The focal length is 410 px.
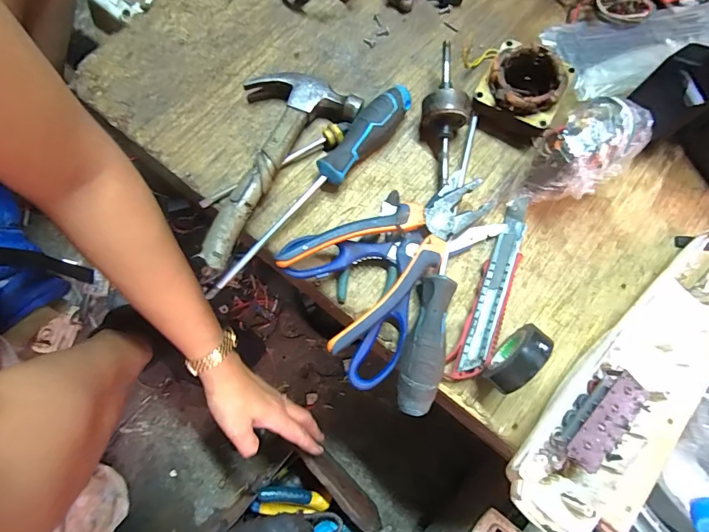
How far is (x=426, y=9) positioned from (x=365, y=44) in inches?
3.28

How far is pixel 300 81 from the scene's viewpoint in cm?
38.6

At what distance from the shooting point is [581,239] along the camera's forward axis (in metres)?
0.378

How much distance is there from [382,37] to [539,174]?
224 mm

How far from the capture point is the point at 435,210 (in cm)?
34.6

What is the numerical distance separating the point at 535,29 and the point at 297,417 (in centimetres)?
50.6

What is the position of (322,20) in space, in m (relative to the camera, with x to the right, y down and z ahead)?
(-0.034, -0.260, 0.431)

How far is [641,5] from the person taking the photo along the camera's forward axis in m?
0.422

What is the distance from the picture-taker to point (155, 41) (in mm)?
417

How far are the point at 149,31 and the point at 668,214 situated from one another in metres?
0.549

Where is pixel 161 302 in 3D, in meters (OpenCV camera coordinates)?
(-0.177, 0.033, 0.372)

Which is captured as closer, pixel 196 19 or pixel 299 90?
pixel 299 90

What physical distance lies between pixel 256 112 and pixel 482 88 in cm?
22.1

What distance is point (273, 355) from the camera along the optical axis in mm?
652

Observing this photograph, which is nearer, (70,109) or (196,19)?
(70,109)

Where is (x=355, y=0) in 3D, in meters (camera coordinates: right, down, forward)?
(0.001, -0.285, 0.436)

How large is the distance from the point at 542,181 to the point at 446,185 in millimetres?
80

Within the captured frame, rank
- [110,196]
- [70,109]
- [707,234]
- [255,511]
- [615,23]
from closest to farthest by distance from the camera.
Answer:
[70,109], [110,196], [707,234], [615,23], [255,511]

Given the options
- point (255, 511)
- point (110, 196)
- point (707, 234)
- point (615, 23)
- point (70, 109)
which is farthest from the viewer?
point (255, 511)

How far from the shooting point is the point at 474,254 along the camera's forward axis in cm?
37.1

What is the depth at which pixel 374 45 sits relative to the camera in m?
0.423

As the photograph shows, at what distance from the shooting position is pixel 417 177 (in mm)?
390

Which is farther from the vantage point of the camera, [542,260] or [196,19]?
[196,19]
